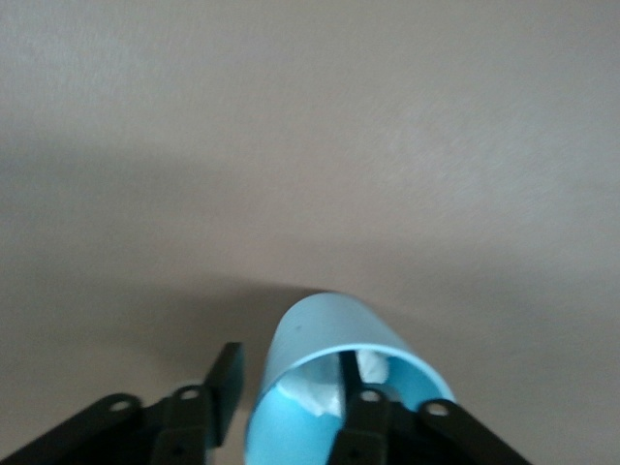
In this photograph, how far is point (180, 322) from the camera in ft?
0.66

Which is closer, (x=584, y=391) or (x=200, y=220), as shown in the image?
(x=200, y=220)

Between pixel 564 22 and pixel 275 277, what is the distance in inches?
7.67

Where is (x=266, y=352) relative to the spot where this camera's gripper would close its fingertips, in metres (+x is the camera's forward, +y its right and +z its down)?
(0.042, -0.015, 0.001)

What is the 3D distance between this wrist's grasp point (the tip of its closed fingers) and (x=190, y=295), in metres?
0.07

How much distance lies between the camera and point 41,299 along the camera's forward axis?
0.19 meters

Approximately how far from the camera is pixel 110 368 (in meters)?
0.20

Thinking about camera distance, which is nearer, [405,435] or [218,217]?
[405,435]

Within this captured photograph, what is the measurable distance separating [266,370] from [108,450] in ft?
0.19

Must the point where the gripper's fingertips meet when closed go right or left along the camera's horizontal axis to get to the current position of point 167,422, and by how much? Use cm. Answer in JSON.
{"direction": "left", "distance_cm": 3.0}

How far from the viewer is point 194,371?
0.676 feet

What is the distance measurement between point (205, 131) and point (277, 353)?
0.11m

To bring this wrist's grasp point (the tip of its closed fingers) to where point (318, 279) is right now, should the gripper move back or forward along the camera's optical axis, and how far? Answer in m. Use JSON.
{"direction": "forward", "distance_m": 0.037}

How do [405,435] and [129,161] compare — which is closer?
[405,435]

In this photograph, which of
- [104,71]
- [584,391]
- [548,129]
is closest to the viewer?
[104,71]

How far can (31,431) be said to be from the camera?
0.675 ft

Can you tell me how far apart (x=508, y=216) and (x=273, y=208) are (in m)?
0.13

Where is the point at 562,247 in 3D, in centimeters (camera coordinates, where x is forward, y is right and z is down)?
(20.9, 14.0, 0.6)

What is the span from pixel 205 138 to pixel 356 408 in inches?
5.50

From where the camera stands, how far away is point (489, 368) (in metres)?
0.22

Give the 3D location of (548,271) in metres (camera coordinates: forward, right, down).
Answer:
(0.211, 0.133, 0.020)

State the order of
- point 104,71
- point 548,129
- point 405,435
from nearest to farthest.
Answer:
point 405,435
point 104,71
point 548,129

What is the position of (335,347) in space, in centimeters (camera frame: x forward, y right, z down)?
(12.4, 0.7, 3.7)

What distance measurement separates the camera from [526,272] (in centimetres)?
21.0

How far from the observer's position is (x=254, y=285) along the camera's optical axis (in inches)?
7.86

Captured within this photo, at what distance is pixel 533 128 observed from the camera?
0.20 metres

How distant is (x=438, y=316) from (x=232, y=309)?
11.4 cm
